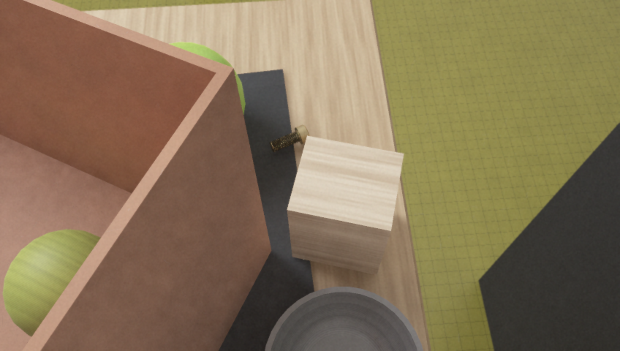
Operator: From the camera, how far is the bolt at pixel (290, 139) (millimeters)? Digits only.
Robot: 351
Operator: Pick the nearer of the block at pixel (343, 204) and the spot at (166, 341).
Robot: spot at (166, 341)
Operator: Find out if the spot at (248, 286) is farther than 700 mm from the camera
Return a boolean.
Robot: False
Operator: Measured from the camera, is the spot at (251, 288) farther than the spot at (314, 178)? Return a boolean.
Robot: True
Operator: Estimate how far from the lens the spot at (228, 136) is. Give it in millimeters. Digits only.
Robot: 192
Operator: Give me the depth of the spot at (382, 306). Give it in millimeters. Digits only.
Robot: 281
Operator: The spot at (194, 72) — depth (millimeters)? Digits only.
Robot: 178
